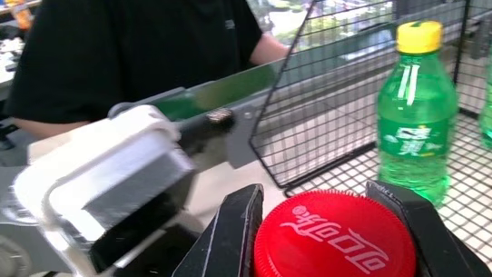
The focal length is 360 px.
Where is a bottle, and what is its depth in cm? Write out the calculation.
Pixel: (418, 98)
Endpoints: (378, 113), (457, 113)
Span in the image = 457 - 378 = 79 px
True span ~ 5.6 cm
Depth = focal length * true span / span in the image = 360 * 5.6 / 79 = 25.5 cm
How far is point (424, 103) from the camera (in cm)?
25.1
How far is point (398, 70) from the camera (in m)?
0.258
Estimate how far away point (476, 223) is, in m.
0.298
